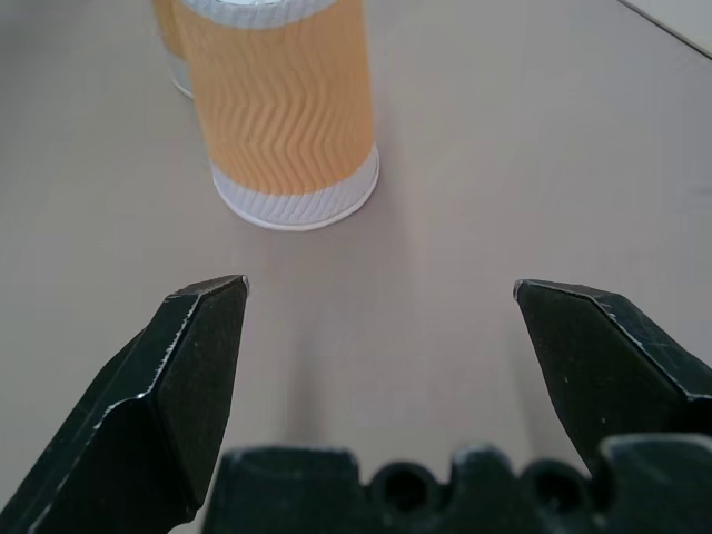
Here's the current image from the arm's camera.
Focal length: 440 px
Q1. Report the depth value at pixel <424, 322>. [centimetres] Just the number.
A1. 15.1

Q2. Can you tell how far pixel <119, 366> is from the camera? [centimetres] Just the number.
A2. 6.2

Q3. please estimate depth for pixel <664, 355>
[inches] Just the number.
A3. 2.5

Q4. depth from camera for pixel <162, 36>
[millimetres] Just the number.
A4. 197

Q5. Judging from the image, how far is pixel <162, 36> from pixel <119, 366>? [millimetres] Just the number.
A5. 187

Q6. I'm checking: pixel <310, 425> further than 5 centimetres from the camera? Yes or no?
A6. yes

